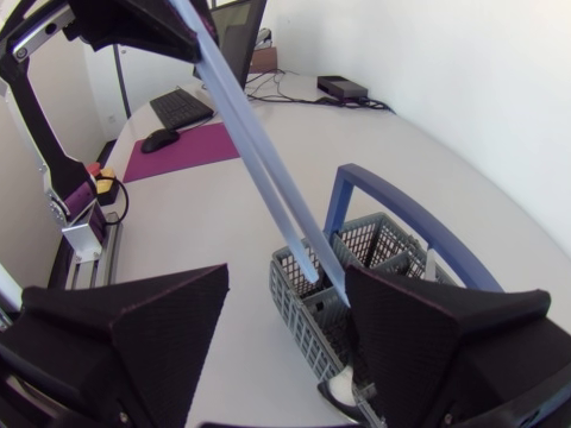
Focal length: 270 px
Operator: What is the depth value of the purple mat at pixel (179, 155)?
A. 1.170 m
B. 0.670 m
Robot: B
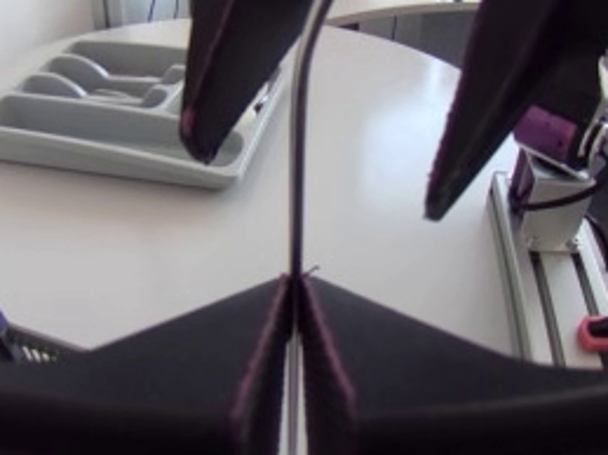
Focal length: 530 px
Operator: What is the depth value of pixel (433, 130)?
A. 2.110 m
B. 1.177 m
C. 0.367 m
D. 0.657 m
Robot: D
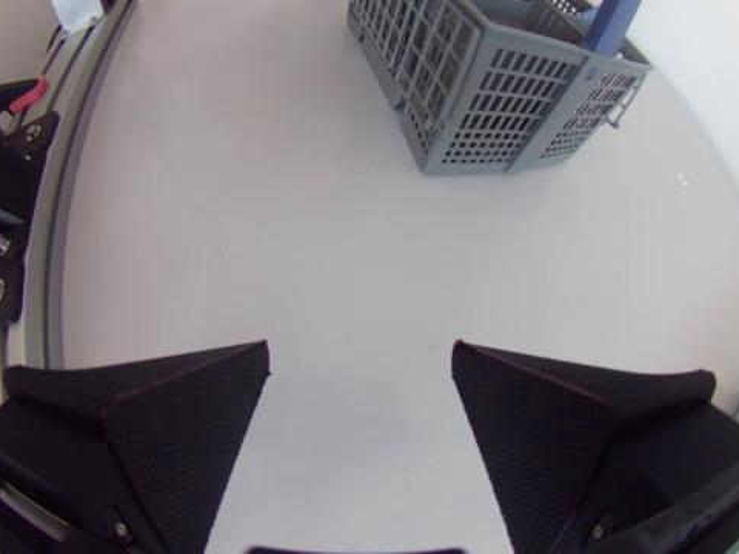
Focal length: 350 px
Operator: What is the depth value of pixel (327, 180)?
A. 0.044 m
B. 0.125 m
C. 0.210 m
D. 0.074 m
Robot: C
